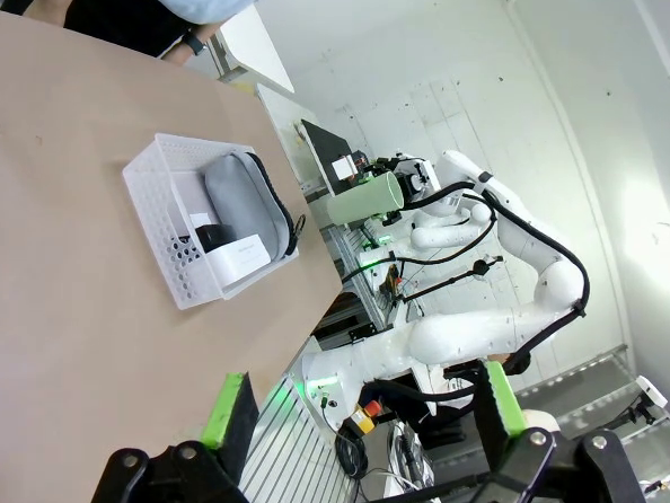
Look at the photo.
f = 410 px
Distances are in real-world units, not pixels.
Query: How far is it from the spot at pixel column 356, row 442 over to the spot at pixel column 629, row 250?
Result: About 2.88 m, straight-line.
Query: Relative to the camera, is the spot at pixel column 554, row 42 nearer than the spot at pixel column 551, row 107? (Y/N)
Result: Y
Query: Depth of the spot at pixel column 574, row 371 from the viewer?
Result: The spot at pixel column 574, row 371 sits about 3.25 m away.
Query: Estimate how far from the lens the spot at pixel column 352, row 102 is.
Result: The spot at pixel column 352, row 102 sits about 3.36 m away.
Query: The spot at pixel column 629, row 250 closer than 5 m to the lens? (Y/N)
Result: Y
Query: The spot at pixel column 356, row 442 — depth?
Result: About 1.08 m.
